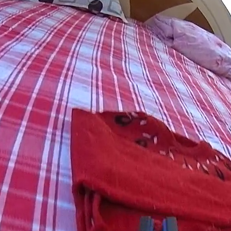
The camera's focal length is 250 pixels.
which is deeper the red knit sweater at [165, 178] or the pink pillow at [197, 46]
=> The pink pillow
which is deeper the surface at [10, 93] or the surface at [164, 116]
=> The surface at [164, 116]
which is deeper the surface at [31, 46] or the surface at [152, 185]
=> The surface at [31, 46]
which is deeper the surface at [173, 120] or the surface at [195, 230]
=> The surface at [173, 120]
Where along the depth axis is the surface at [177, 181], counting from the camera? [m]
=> ~0.329 m
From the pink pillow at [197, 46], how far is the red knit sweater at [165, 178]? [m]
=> ~1.069 m
